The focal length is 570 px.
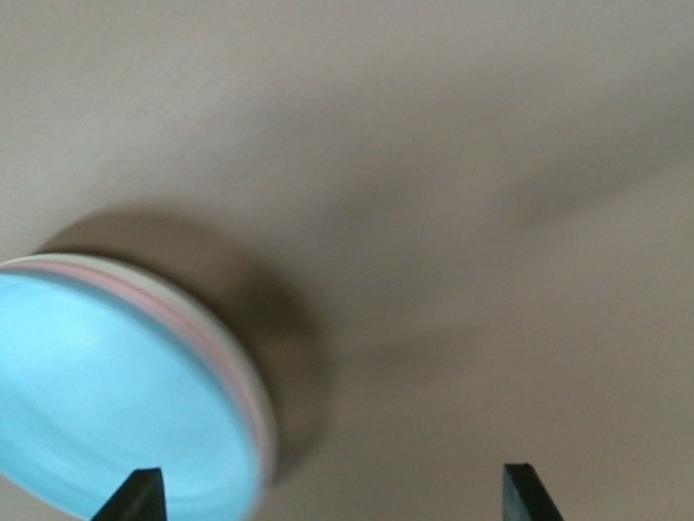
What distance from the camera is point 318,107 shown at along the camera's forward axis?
252 millimetres

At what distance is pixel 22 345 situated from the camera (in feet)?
1.03

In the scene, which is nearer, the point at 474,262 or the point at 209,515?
the point at 474,262

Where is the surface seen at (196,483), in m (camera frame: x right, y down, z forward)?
(-0.086, 0.128, 0.331)

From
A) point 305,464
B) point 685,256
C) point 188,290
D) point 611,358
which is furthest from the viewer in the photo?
point 305,464

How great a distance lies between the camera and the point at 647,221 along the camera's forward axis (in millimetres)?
239

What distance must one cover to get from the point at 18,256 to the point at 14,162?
2.13 inches

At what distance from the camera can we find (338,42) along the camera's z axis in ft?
0.78

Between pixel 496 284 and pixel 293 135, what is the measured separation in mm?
117

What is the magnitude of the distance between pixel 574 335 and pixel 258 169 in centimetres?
17.0

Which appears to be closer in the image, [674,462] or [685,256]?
[685,256]

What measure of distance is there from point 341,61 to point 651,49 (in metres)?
0.12

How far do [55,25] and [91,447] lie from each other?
0.748 feet

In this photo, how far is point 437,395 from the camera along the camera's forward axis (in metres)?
0.30

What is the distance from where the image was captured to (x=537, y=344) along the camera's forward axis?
27.6cm

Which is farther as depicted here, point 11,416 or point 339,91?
point 11,416

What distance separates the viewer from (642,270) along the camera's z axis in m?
0.25

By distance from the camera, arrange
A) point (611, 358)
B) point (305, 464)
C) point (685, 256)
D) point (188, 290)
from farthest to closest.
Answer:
1. point (305, 464)
2. point (188, 290)
3. point (611, 358)
4. point (685, 256)

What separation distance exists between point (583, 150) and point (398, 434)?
18.1 cm

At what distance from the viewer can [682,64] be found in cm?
21.2

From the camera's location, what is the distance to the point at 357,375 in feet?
1.01

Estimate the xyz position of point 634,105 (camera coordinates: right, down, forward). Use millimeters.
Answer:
(114, -62, 222)

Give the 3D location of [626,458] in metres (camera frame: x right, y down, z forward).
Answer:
(0.147, 0.104, 0.291)
